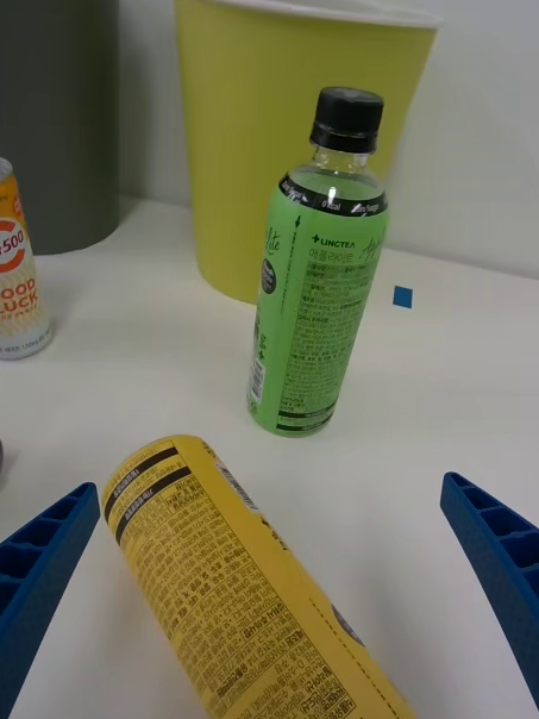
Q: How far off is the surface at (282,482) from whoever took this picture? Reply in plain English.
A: That's 294 mm.
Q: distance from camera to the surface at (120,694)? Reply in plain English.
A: Around 204 mm.
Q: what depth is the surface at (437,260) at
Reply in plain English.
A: Roughly 547 mm.
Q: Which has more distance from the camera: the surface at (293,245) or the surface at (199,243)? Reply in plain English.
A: The surface at (199,243), by depth.
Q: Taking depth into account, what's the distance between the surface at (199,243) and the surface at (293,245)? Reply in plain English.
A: Around 232 mm.
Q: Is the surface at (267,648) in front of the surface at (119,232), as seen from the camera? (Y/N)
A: Y
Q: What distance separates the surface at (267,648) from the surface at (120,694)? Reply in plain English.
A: About 85 mm, straight-line.
